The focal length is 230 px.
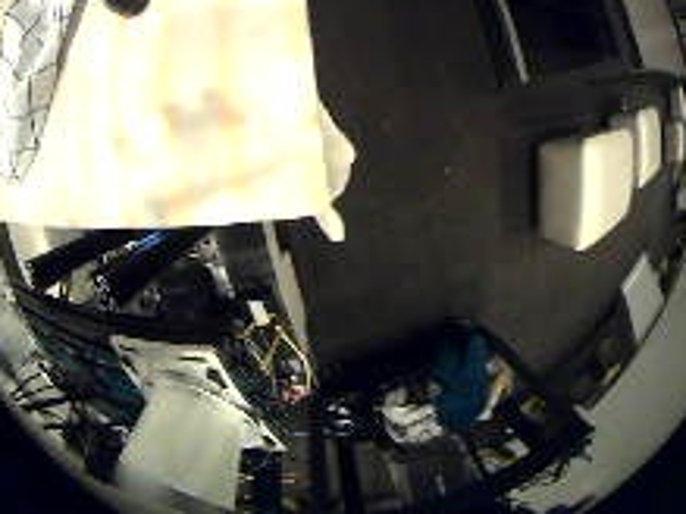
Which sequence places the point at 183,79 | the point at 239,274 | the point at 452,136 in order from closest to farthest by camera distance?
the point at 183,79
the point at 239,274
the point at 452,136

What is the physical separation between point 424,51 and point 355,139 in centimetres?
48.5

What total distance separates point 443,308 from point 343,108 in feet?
3.439

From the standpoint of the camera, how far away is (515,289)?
4.133ft

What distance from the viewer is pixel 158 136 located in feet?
0.563

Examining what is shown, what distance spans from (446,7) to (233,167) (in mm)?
1174

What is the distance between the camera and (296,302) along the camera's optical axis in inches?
34.39

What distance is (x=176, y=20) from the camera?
0.121 m

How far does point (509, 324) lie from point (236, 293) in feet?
4.985

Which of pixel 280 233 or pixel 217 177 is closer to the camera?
pixel 217 177

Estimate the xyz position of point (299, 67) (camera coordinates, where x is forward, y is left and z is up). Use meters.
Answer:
(0.157, 0.041, 0.156)

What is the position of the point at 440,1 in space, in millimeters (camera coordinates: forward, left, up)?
(571, -450, 1039)

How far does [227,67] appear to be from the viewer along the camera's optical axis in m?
0.151

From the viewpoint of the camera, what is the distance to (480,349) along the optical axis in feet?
2.966

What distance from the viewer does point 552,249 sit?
1.207 metres

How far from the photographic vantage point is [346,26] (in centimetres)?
61.2

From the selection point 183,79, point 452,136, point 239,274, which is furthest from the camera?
point 452,136

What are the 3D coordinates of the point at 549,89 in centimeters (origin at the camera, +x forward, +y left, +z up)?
(78.6, -114.1, 74.3)

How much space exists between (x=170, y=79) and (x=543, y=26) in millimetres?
1705

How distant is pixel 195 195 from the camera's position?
19.9cm

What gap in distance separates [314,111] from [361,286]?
943 mm

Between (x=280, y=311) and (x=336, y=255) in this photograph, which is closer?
(x=280, y=311)
